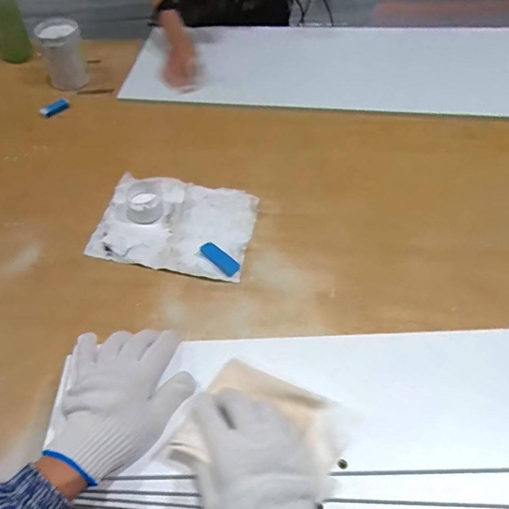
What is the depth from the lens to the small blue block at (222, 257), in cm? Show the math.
Edge pixels: (203, 244), (236, 273)
Real size across the view ≈ 7.1 cm
Apparent size = √((236 - 203)² + (273 - 244)²) = 44 px
Focal length ≈ 400 px
Depth = focal length · real size / apparent size = 400 · 7.1 / 44 = 64.5 cm
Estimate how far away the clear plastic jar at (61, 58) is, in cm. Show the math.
Edge pixels: (52, 17), (77, 90)
Real size across the view ≈ 18.7 cm
Apparent size = √((77 - 52)² + (90 - 17)²) = 77 px
Depth = focal length · real size / apparent size = 400 · 18.7 / 77 = 97.1 cm
